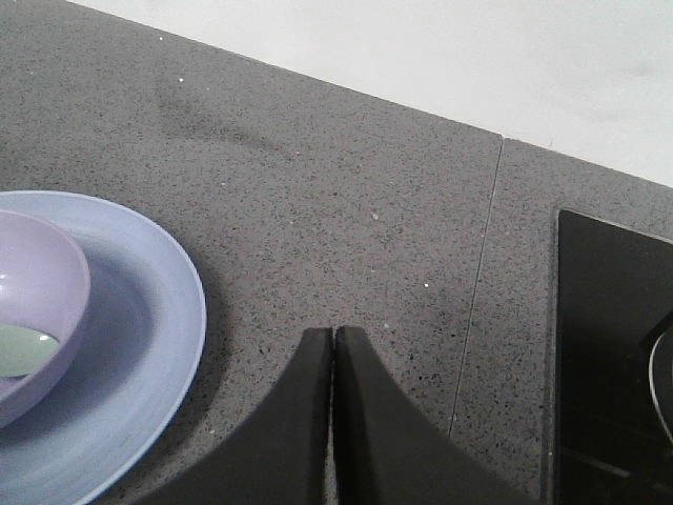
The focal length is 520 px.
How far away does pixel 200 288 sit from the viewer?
0.309m

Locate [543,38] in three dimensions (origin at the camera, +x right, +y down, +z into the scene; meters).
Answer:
(0.182, -0.177, 0.470)

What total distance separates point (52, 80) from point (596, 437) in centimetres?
53.0

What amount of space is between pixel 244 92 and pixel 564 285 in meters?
0.350

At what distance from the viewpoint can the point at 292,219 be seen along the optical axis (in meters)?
0.407

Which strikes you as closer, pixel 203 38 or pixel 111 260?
pixel 111 260

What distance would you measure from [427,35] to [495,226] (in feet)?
0.662

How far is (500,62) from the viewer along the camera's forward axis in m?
0.496

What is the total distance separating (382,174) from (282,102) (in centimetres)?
13.8

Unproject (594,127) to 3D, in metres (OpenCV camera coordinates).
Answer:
(0.246, -0.104, 0.506)

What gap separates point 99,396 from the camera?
0.278 metres

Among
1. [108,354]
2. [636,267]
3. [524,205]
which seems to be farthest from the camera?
[524,205]

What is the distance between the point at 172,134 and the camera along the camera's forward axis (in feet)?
1.517

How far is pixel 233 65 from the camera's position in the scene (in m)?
0.566

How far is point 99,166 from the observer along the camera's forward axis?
1.369ft

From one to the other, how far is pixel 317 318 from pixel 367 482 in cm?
28.3

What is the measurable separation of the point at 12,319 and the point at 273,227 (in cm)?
17.7

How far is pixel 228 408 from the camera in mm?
291

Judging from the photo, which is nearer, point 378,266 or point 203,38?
point 378,266

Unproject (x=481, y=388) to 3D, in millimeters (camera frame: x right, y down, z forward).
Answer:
(88, 95, 324)

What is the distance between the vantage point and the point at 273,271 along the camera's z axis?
366mm

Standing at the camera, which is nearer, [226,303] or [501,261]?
[226,303]

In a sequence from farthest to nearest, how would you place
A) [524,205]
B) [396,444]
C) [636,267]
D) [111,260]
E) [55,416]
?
[524,205] → [636,267] → [111,260] → [55,416] → [396,444]
